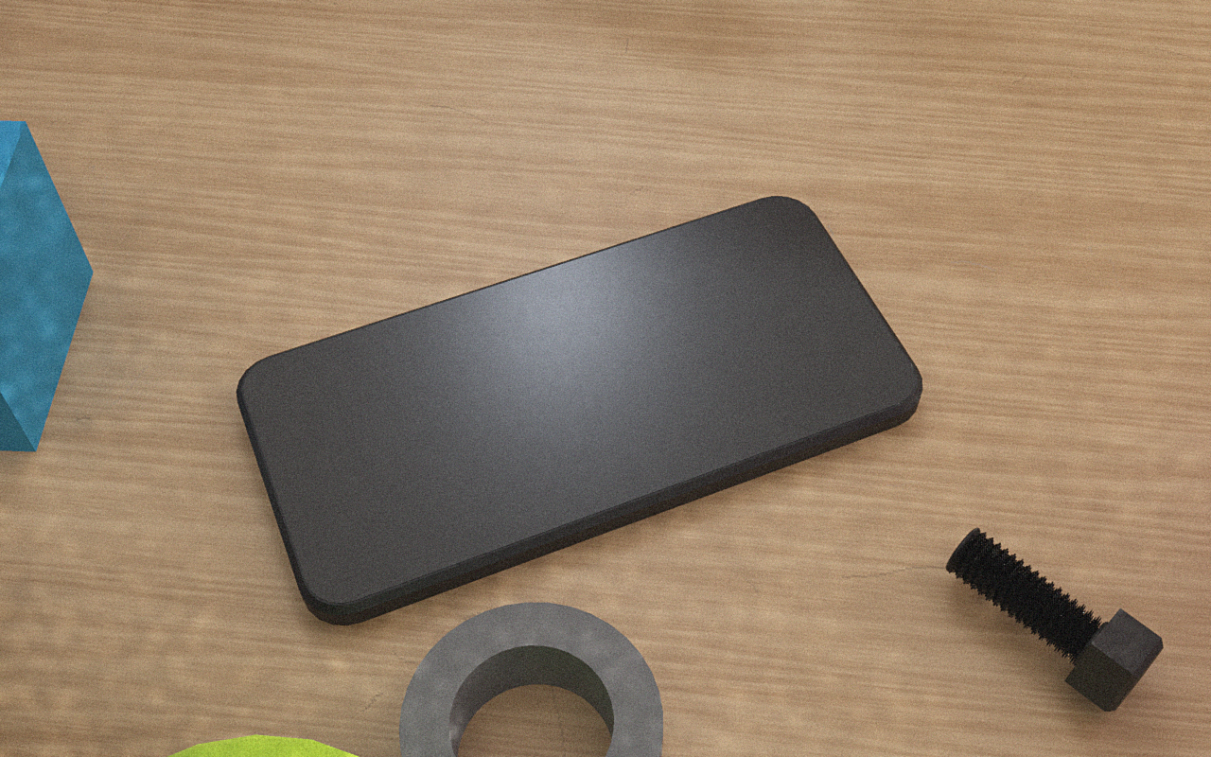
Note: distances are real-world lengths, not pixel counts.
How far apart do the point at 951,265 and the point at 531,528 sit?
132 mm

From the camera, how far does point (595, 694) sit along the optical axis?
301 millimetres

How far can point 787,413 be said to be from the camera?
1.119 ft

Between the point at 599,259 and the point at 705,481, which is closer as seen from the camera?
the point at 705,481

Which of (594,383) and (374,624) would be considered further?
(594,383)

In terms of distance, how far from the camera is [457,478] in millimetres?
332

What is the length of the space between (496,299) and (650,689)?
0.113m

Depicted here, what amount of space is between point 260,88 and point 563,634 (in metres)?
0.199

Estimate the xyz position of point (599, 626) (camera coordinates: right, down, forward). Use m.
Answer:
(-0.001, 0.050, 0.298)

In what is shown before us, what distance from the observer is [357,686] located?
0.312 meters

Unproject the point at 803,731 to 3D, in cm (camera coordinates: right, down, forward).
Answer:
(4.1, 7.3, 30.5)

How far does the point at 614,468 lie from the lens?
33.3 cm

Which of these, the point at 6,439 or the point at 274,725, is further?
the point at 6,439

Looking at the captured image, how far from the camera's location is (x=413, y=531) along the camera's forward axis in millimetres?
324

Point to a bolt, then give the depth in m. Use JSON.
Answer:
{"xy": [1061, 621], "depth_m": 0.305}

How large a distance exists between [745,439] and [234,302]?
13.4 centimetres

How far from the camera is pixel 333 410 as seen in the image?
342 mm

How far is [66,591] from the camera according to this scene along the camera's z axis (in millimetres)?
325
